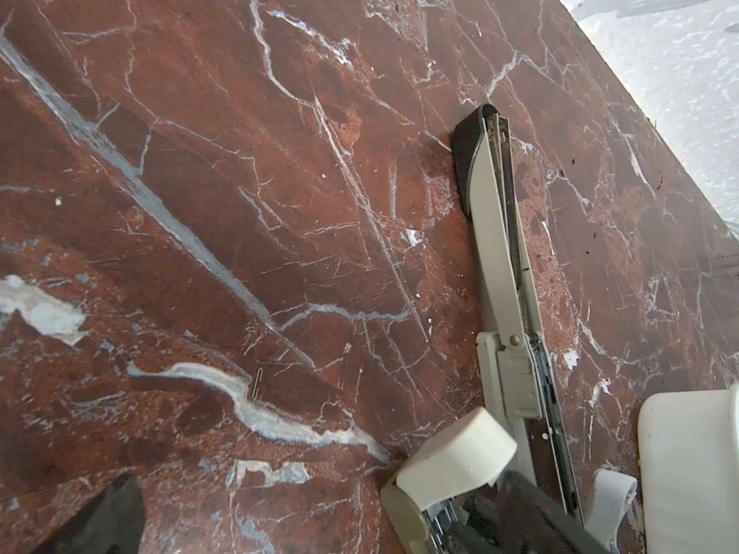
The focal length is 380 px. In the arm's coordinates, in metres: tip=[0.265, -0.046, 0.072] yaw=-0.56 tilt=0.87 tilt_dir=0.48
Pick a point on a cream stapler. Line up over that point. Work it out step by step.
Cream stapler: at (500, 271)
Spot straight below the gripper: (229, 457)
Gap right in the image ≈ 0.156 m
Gap up in the image ≈ 0.087 m
Image right, in the arm's axes = (cos(yaw), sin(yaw)) = (cos(-0.56), sin(-0.56)) = (0.847, -0.531)
Image up, in the arm's axes = (-sin(yaw), cos(yaw)) = (0.531, 0.847)
Move = gap right × image right + gap up × image up = 0.156 × (0.847, -0.531) + 0.087 × (0.531, 0.847) = (0.178, -0.009) m
Target = tip + move = (0.265, -0.046) + (0.178, -0.009) = (0.443, -0.055) m
Distance to move = √(0.178² + (-0.009)²) = 0.178 m
Lined up to begin with (within 0.02 m)? 0.178 ≥ 0.02, so no
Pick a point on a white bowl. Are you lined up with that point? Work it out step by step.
White bowl: at (723, 469)
Spot straight below the gripper: (229, 457)
Gap right in the image ≈ 0.329 m
Gap up in the image ≈ -0.030 m
Image right, in the arm's axes = (cos(yaw), sin(yaw)) = (cos(-0.56), sin(-0.56)) = (0.847, -0.531)
Image up, in the arm's axes = (-sin(yaw), cos(yaw)) = (0.531, 0.847)
Move = gap right × image right + gap up × image up = 0.329 × (0.847, -0.531) + (-0.030) × (0.531, 0.847) = (0.263, -0.200) m
Target = tip + move = (0.265, -0.046) + (0.263, -0.200) = (0.528, -0.246) m
Distance to move = √(0.263² + (-0.200)²) = 0.330 m
Lined up (within 0.02 m)? 0.330 ≥ 0.02, so no
